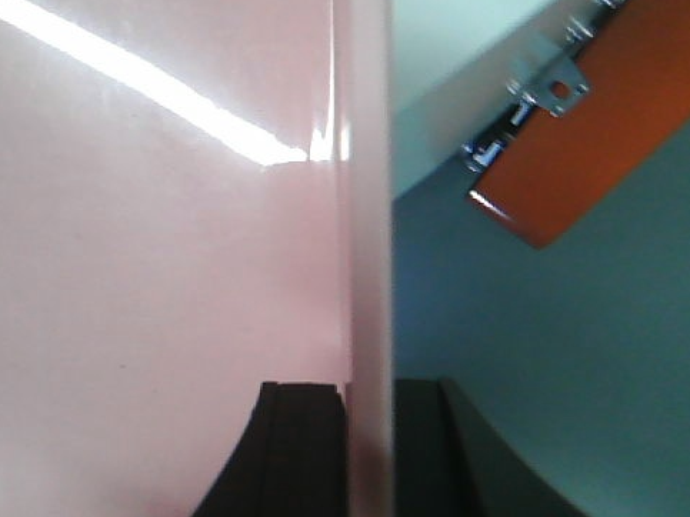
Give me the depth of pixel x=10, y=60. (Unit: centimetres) 17.3
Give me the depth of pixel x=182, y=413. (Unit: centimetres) 17.9
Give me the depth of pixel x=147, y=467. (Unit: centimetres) 17.8
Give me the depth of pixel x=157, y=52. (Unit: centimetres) 17.1
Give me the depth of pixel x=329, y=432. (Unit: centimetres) 9.4
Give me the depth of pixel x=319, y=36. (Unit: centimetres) 16.8
